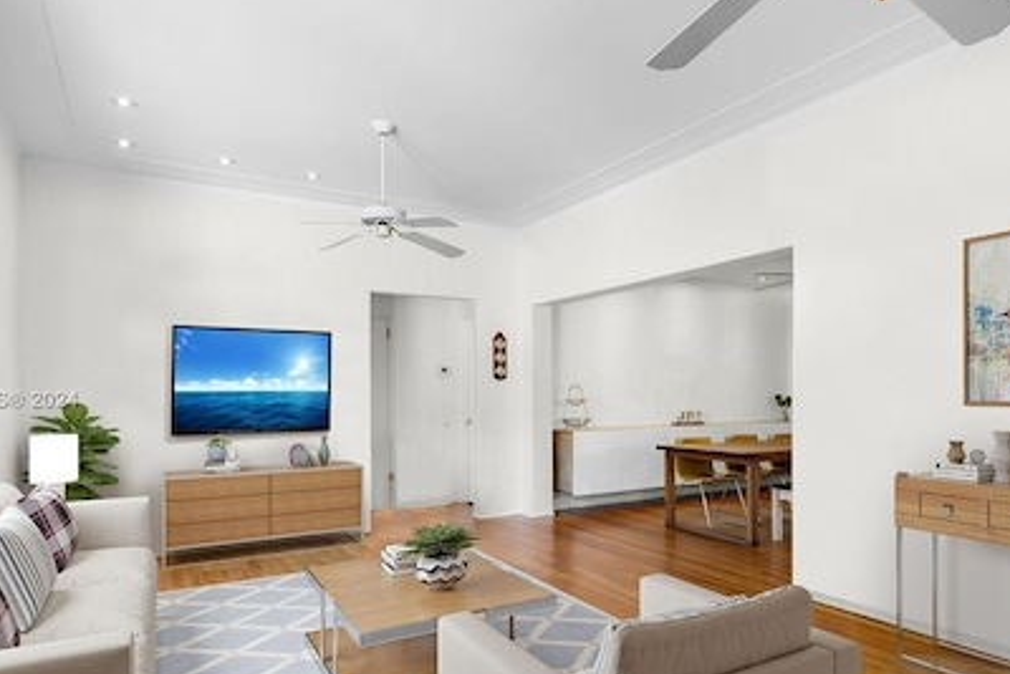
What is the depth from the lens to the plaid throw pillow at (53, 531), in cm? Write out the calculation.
Opposite edges: (26, 492), (69, 563)
Real size across the view ≈ 38.7 cm
Size in the image = √((69 − 26)² + (563 − 492)²) = 83 px
Focal length ≈ 700 px
Distance from the camera = focal length × real size / size in the image = 700 × 38.7 / 83 = 326.4 cm
